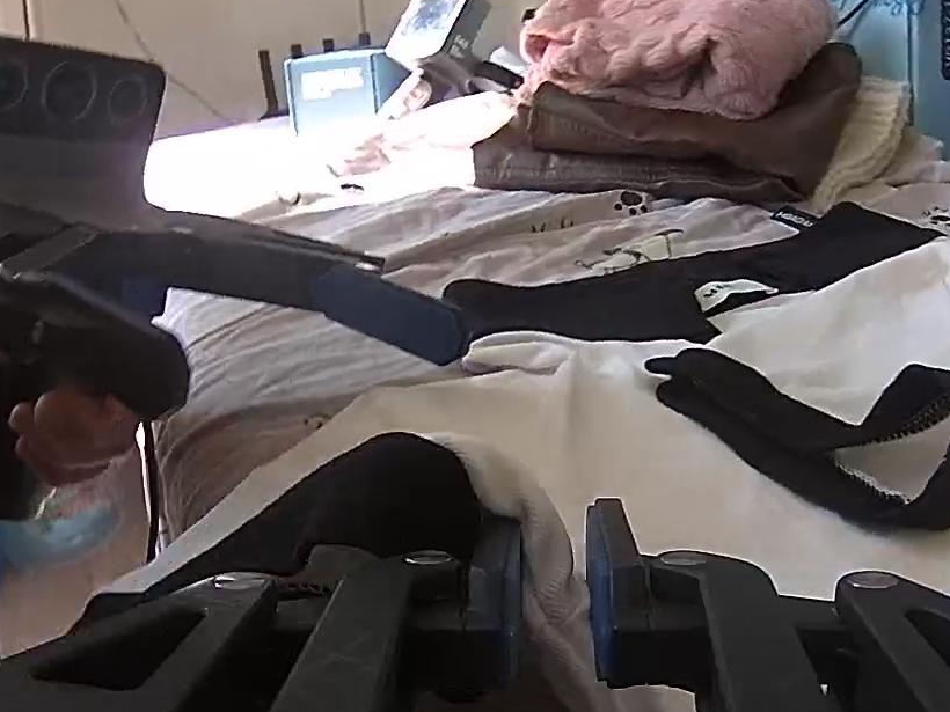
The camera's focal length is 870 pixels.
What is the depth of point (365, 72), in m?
0.931
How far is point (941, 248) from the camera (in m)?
0.344
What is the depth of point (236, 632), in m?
0.076
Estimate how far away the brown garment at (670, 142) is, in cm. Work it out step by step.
Actual size ≈ 25.6 cm
Edge pixels: (475, 171), (847, 117)
Size in the image = sqrt((847 - 475)^2 + (171 - 117)^2) = 376 px
Distance from the camera = focal length * actual size / size in the image = 870 * 25.6 / 376 = 59.2 cm
